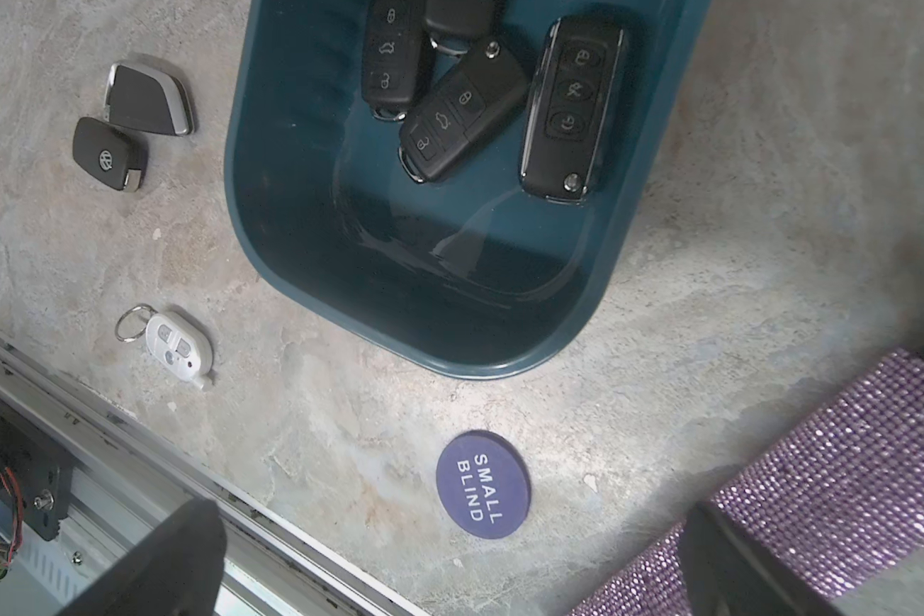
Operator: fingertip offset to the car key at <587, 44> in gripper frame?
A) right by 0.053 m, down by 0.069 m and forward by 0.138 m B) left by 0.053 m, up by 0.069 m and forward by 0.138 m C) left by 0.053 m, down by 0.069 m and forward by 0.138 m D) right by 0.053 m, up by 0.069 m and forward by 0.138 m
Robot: D) right by 0.053 m, up by 0.069 m and forward by 0.138 m
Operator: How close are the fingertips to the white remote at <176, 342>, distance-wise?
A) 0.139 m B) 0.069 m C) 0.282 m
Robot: C) 0.282 m
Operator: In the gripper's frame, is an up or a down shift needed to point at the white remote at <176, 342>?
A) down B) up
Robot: A) down
